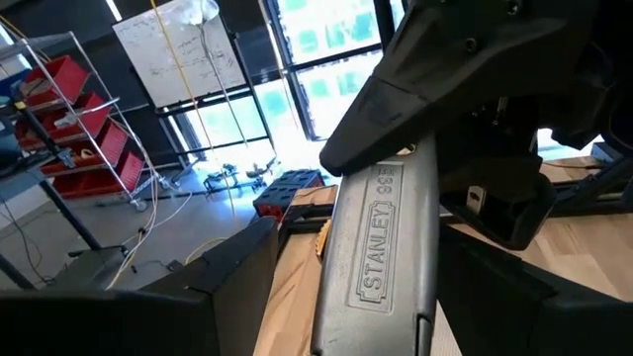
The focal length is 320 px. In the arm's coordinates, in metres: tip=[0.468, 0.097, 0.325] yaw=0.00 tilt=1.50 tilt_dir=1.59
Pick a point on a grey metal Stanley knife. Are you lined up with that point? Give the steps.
Grey metal Stanley knife: pixel (381, 258)
Where the gripper would land, going straight down: (348, 236)
Error right in the image ≈ 0.008 m
Error up in the image ≈ -0.027 m
Image right, in the arm's axes = (cos(yaw), sin(yaw)) = (cos(0.00), sin(0.00)) = (1.000, 0.000)
Image up, in the arm's axes = (-sin(yaw), cos(yaw)) = (0.000, 1.000)
Move = error right × image right + error up × image up = 0.008 × (1.000, 0.000) + (-0.027) × (0.000, 1.000) = (0.008, -0.027) m
Target = tip + move = (0.468, 0.097) + (0.008, -0.027) = (0.476, 0.070) m
Length of the move = √(0.008² + (-0.027)²) = 0.028 m
Lined up (within 0.02 m)? 0.028 ≥ 0.02, so no
